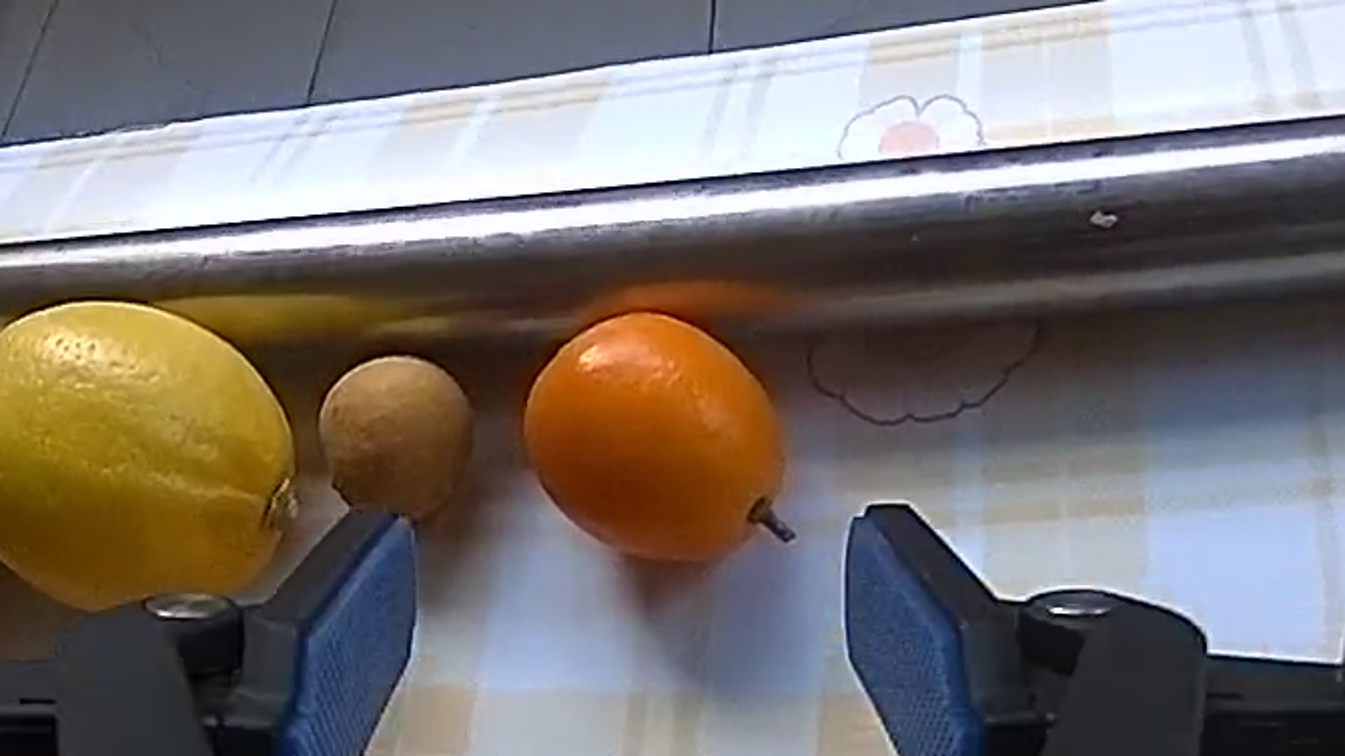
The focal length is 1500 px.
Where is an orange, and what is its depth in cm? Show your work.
Location: (656, 436)
Edge pixels: (567, 343), (744, 540)
Apparent span = sqrt((744 - 567)**2 + (540 - 343)**2) = 265 px
Real span ~ 4.0 cm
Distance = focal length * real span / apparent span = 1500 * 4.0 / 265 = 22.6 cm
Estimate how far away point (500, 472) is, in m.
0.256
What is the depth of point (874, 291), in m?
0.235
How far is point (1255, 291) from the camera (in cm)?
21.8
